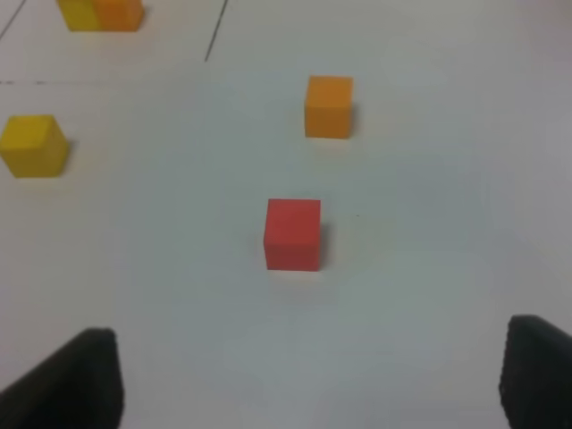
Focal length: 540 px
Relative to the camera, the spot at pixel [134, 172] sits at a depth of 48.4 cm.
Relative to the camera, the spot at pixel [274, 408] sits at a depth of 35.5 cm.
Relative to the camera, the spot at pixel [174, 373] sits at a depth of 37.0 cm.
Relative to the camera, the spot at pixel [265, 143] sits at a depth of 50.5 cm.
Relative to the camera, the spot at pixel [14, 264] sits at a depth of 42.6 cm.
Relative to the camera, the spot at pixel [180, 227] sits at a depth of 44.6 cm.
